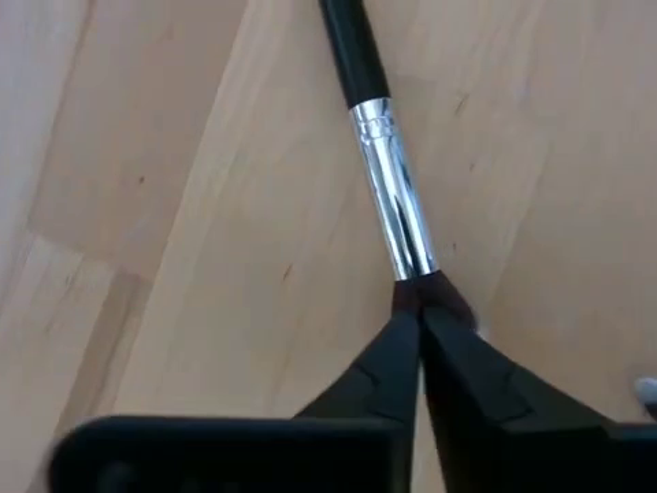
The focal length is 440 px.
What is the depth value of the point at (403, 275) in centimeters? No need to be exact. About 11 cm.
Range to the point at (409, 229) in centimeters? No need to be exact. About 11 cm.
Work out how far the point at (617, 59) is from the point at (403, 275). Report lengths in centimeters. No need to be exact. About 8 cm.
